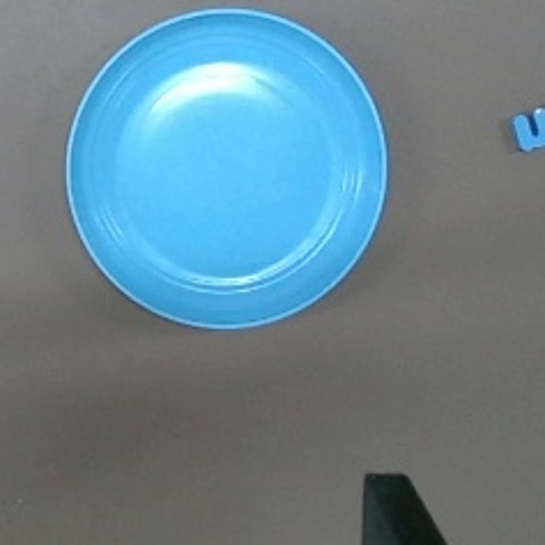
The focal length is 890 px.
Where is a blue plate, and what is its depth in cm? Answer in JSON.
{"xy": [226, 159], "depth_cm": 56.4}
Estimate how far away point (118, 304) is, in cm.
57.8
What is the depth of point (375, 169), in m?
0.55
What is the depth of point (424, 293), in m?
0.58
